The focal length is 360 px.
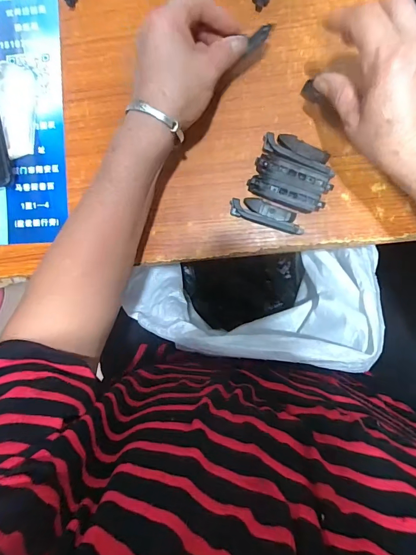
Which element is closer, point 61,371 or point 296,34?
point 61,371

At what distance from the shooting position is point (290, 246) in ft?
1.191

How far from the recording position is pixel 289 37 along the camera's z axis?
356 mm

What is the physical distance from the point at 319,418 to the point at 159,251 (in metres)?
0.218

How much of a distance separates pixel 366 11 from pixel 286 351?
0.902 ft

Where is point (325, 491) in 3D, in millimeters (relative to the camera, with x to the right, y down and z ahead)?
(75, 137, 230)

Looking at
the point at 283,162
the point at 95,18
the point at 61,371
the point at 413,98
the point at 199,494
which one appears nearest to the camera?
the point at 199,494

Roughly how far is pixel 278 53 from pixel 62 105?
0.233 meters

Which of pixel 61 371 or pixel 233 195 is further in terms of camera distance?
pixel 233 195

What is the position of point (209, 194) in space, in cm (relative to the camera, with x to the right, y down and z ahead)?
(0.1, -8.5, 37.0)

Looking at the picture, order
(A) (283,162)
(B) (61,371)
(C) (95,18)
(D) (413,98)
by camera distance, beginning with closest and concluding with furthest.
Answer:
(D) (413,98), (B) (61,371), (A) (283,162), (C) (95,18)

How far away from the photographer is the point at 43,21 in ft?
1.265

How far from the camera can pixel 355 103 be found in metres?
0.276

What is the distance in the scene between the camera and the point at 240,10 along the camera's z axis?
0.363 metres

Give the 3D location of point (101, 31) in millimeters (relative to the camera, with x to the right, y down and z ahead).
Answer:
(-113, -260, 379)

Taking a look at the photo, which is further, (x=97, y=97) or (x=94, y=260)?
(x=97, y=97)

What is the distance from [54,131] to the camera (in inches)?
15.31

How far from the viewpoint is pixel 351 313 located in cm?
36.9

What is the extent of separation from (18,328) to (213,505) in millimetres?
194

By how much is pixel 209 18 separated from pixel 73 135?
7.05 inches

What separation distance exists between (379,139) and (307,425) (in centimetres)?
22.1

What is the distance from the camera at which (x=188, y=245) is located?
1.231ft

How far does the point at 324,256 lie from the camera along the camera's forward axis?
1.375 ft
